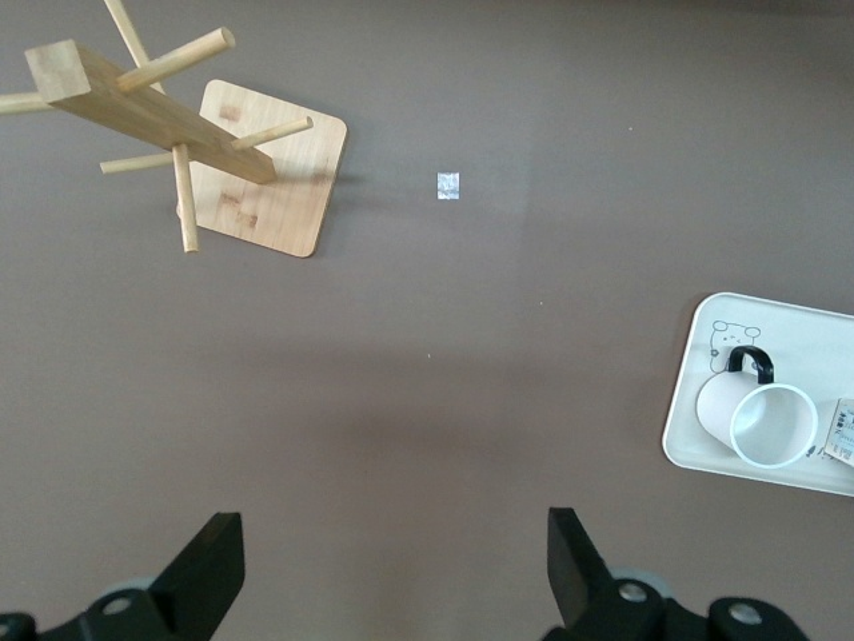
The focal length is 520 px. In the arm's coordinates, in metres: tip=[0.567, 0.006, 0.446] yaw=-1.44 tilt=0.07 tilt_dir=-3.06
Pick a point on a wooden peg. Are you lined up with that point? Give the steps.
Wooden peg: pixel (218, 40)
Going straight down, the gripper lands at: (424, 316)
Gap right in the picture ≈ -0.092 m
Gap up in the picture ≈ 0.188 m
Picture right, in the arm's axes = (cos(yaw), sin(yaw)) = (cos(-1.44), sin(-1.44)) = (0.130, -0.991)
Picture up, in the arm's axes = (-sin(yaw), cos(yaw)) = (0.991, 0.130)
Move = gap right × picture right + gap up × picture up = -0.092 × (0.130, -0.991) + 0.188 × (0.991, 0.130) = (0.174, 0.116) m
New position = tip + move = (0.567, 0.006) + (0.174, 0.116) = (0.741, 0.122) m
Length of the move = √(0.174² + 0.116²) = 0.209 m
Lined up (within 0.02 m)? 0.209 ≥ 0.02, so no
